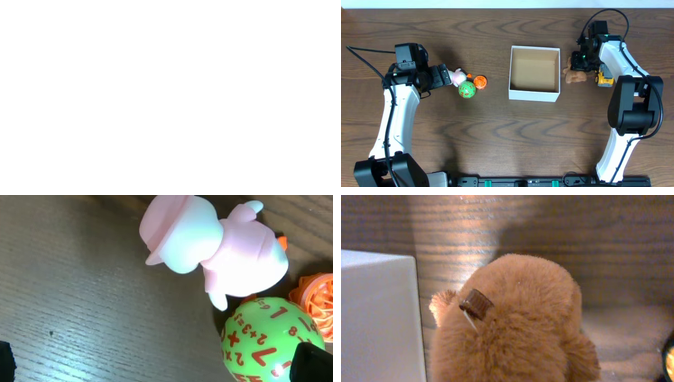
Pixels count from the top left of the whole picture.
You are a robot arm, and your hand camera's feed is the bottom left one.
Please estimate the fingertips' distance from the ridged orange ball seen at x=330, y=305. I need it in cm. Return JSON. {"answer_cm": 18.0}
